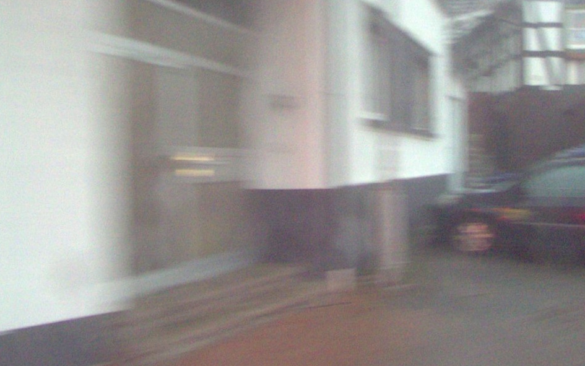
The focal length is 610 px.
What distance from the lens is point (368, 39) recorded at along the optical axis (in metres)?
8.37

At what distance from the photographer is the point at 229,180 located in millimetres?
6601

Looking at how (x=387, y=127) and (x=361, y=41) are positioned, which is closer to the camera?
(x=361, y=41)

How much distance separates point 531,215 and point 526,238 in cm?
33

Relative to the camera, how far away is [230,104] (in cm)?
658

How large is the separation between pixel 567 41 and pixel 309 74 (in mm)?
14108

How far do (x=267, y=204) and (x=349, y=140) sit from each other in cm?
126

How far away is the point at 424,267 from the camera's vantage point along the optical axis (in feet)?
25.2

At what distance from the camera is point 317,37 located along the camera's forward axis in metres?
6.44

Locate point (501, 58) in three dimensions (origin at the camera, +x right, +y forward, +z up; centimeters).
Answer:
(659, 1950, 379)

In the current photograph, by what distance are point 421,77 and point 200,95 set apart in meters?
6.67

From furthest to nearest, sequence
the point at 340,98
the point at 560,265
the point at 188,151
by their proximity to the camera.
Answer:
the point at 560,265 → the point at 340,98 → the point at 188,151

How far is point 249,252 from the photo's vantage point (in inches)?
262

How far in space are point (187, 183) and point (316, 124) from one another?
1612 mm

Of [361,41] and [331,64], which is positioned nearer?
[331,64]

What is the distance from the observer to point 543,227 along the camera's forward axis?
27.7ft

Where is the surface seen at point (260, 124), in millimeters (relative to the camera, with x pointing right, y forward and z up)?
(-352, 6747, 619)

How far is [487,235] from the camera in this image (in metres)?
8.71

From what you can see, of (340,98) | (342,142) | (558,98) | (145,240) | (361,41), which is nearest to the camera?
(145,240)

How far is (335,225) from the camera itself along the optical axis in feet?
21.5

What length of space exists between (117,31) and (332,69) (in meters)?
2.70

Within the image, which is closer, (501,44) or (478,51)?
(501,44)

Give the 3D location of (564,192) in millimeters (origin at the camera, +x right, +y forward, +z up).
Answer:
(3666, 8386, -123)
